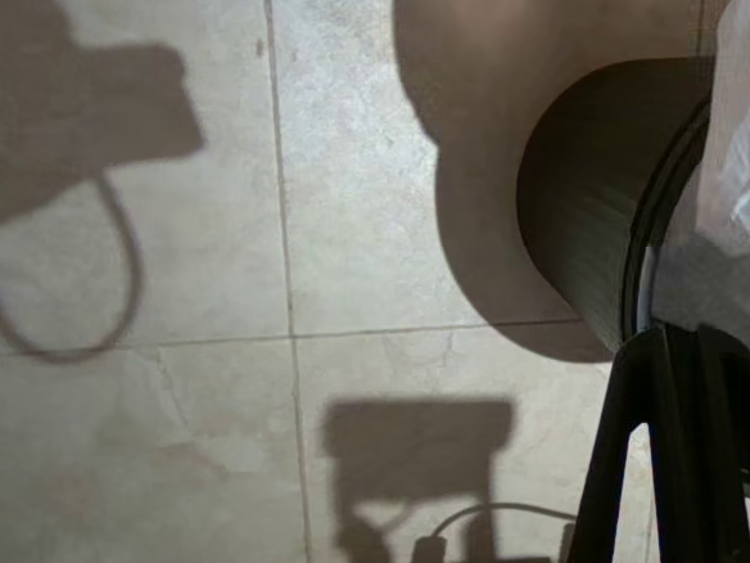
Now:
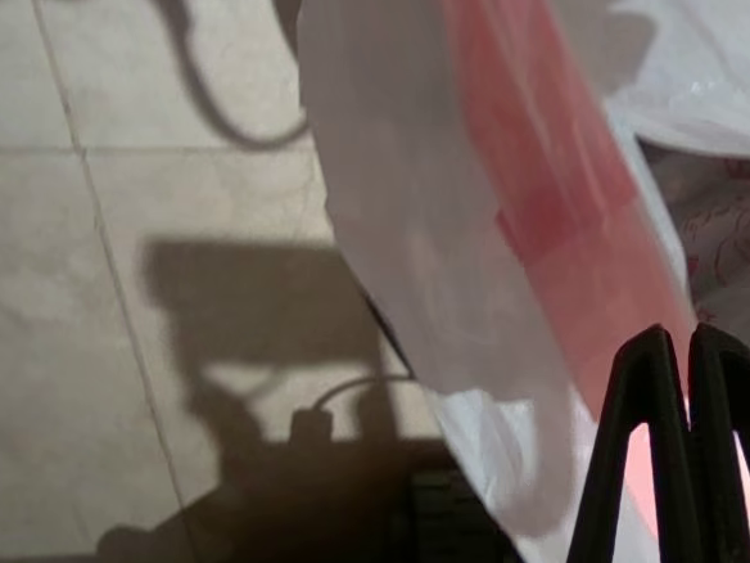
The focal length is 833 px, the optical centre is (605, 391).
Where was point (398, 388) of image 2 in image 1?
[500, 514]
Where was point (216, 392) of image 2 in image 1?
[360, 526]
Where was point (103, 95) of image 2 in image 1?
[317, 297]
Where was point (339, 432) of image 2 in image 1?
[450, 556]
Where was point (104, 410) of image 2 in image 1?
[271, 547]
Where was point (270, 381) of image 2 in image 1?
[402, 514]
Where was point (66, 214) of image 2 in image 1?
[274, 385]
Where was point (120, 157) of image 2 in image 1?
[320, 340]
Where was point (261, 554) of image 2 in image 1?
out of view
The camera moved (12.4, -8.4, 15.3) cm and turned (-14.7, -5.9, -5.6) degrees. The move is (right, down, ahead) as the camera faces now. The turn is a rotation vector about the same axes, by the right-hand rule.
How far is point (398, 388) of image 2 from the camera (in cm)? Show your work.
In image 1: (500, 514)
Lens distortion: small
With the camera's turn undone = (500, 514) rotated by (14.7, 5.9, 5.6) degrees = (586, 293)
Disparity in x = 586 − 398 = 188 px
Pixels from centre = 586 − 605 = -19 px
Depth = (focal length × move right − pixels from centre × move ahead) ÷ disparity = (833 × 12.4 − (-19) × 15.3) ÷ 188 = (10329.2 − (-290.7)) ÷ 188 = 10619.9 ÷ 188 = 56.5 cm
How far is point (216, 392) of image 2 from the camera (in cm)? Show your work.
In image 1: (360, 526)
Lens distortion: small
With the camera's turn undone = (360, 526) rotated by (14.7, 5.9, 5.6) degrees = (451, 291)
Disparity in x = 451 − 216 = 235 px
Pixels from centre = 451 − 605 = -154 px
Depth = (focal length × move right − pixels from centre × move ahead) ÷ disparity = (833 × 12.4 − (-154) × 15.3) ÷ 235 = (10329.2 − (-2356.2)) ÷ 235 = 12685.4 ÷ 235 = 54.0 cm
